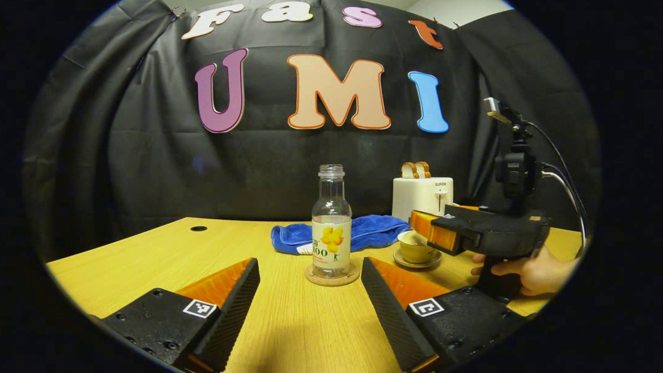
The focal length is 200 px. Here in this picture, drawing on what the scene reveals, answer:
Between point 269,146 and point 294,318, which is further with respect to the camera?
point 269,146

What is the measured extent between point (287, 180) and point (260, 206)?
0.136 metres

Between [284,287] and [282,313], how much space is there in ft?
0.214

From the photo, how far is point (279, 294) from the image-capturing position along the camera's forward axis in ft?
0.775

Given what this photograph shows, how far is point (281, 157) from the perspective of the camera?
0.592 meters

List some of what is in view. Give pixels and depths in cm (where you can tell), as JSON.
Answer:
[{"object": "round coaster", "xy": [332, 277], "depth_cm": 27.5}, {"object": "wooden table", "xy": [120, 259]}]

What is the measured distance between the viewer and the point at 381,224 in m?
0.491

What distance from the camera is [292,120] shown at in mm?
570

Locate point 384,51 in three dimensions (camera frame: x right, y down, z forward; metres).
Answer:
(0.246, -0.631, 0.614)

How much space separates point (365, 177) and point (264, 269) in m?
0.447

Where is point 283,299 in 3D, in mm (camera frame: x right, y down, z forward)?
(-60, 178, 224)

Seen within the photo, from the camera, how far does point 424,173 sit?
51.5 centimetres

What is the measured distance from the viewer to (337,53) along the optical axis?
0.575m

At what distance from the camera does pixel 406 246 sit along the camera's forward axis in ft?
0.990

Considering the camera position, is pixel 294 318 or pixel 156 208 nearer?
pixel 294 318

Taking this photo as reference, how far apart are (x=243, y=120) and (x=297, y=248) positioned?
47.1cm

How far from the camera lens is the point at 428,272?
280 millimetres

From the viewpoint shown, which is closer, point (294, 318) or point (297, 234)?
point (294, 318)
